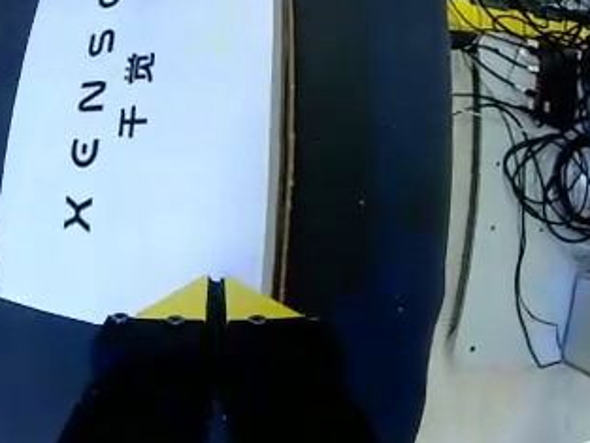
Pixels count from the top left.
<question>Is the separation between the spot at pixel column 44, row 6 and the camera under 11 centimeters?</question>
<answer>no</answer>
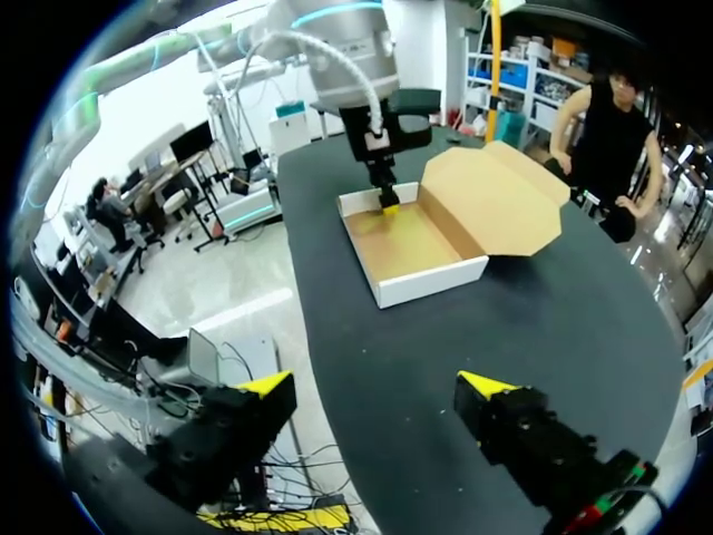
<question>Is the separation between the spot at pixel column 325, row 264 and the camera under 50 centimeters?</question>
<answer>yes</answer>
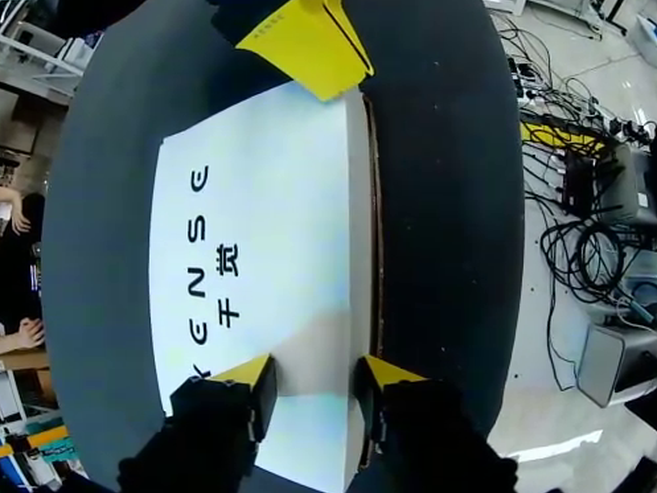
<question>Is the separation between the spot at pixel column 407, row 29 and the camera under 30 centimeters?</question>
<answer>yes</answer>
